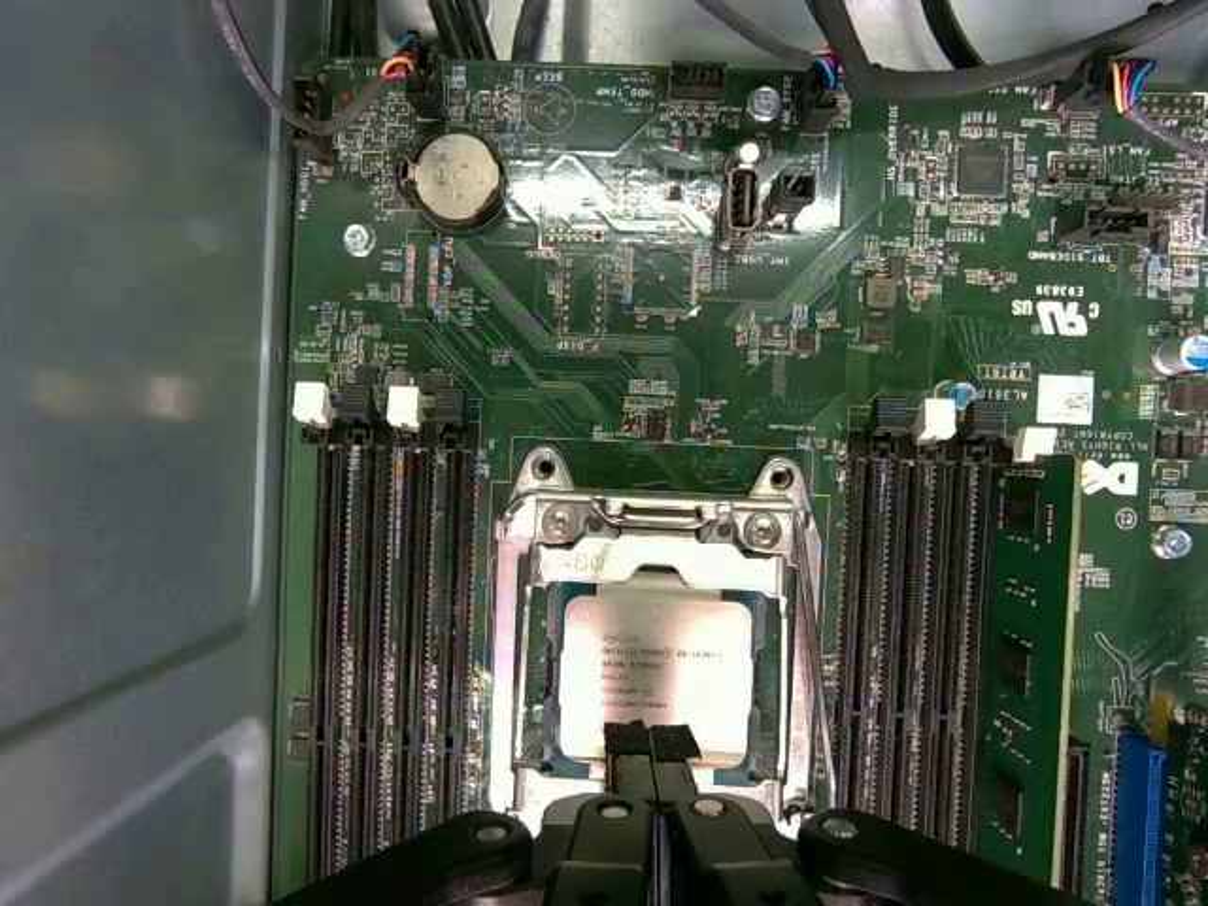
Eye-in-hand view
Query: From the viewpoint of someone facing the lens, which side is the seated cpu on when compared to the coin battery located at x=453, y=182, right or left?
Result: left
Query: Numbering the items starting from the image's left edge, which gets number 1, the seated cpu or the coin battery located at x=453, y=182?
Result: the coin battery
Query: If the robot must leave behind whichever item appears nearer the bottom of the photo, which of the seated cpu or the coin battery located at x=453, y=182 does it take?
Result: the coin battery
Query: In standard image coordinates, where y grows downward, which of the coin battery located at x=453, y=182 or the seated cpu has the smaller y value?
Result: the coin battery
